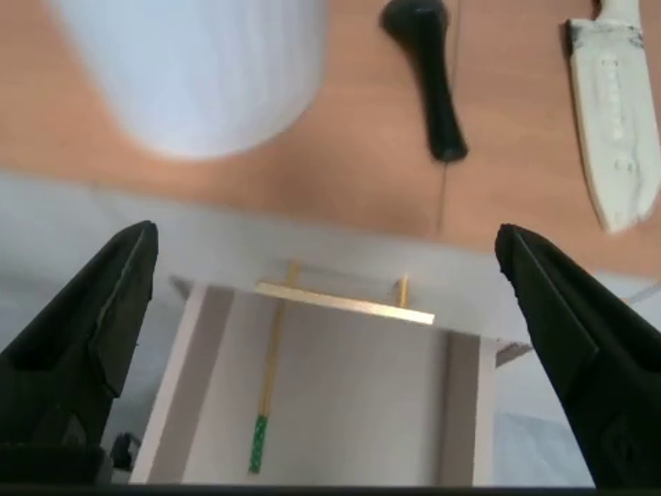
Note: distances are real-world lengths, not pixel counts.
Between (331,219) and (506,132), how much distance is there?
127 mm

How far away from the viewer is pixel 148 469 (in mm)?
465

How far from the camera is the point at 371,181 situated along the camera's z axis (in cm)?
27.1

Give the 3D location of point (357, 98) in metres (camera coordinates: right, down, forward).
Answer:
(0.017, -0.097, 0.296)

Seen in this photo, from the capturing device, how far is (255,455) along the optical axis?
601mm

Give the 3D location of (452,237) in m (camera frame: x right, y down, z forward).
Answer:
(0.067, -0.006, 0.258)

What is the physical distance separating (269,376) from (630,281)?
486 millimetres

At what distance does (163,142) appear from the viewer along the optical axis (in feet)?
0.860

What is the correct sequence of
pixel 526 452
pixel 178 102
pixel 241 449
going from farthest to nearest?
pixel 526 452
pixel 241 449
pixel 178 102

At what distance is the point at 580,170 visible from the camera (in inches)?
11.00

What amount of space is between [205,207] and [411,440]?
48.3cm

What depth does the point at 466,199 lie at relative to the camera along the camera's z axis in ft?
0.882

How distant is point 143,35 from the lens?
0.184 m

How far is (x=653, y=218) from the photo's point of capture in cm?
27.0

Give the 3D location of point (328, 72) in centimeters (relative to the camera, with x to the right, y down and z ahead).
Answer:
(-0.2, -11.8, 30.3)

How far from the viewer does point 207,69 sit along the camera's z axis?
0.211 meters

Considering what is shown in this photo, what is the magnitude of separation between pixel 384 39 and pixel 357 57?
2.5 cm

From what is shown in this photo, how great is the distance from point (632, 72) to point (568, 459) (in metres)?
0.834

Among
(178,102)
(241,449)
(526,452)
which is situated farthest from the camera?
(526,452)

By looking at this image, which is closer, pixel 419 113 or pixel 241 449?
pixel 419 113

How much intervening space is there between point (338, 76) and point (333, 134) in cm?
4.7

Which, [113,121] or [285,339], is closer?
[113,121]
